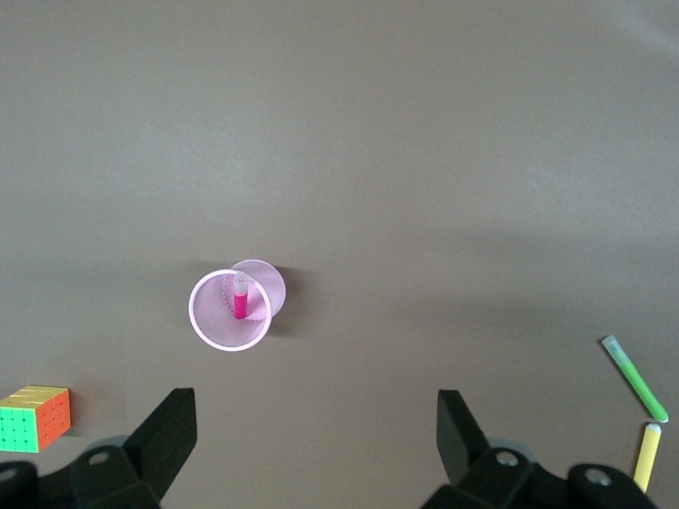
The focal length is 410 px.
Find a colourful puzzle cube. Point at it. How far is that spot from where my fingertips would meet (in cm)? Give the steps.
Where the fingertips would meet: at (316, 414), depth ≈ 16.4 cm
Colourful puzzle cube: at (34, 417), depth ≈ 51.1 cm
Forward = object depth - fingertip depth = 51.1 - 16.4 = 34.7 cm
Right of the fingertips ≈ -37.6 cm
Down from the fingertips ≈ 13.6 cm
Straight-line distance = sqrt(forward^2 + right^2 + down^2) = sqrt(34.7^2 + (-37.6)^2 + 13.6^2) = 52.9 cm
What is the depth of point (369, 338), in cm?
53.3
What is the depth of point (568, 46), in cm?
46.7
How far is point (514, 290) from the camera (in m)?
0.514
